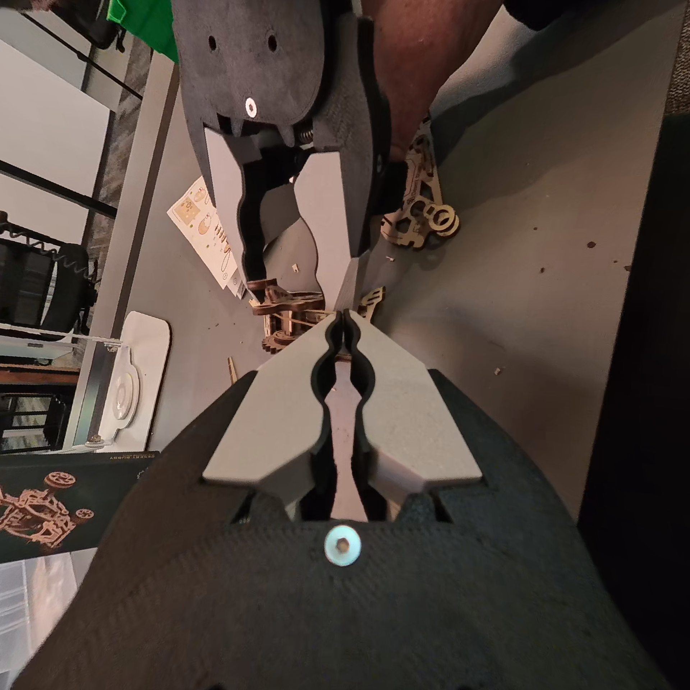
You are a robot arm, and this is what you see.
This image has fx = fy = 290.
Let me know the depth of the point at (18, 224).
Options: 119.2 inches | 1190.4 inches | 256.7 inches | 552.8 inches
119.2 inches
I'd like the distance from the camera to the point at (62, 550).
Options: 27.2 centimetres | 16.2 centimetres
27.2 centimetres
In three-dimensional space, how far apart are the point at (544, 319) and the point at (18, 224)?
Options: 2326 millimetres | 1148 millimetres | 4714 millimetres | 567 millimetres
4714 millimetres
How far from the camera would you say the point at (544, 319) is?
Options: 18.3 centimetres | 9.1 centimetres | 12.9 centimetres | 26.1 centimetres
12.9 centimetres
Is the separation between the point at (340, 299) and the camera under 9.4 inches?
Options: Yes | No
Yes
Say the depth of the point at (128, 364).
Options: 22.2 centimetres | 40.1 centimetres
40.1 centimetres
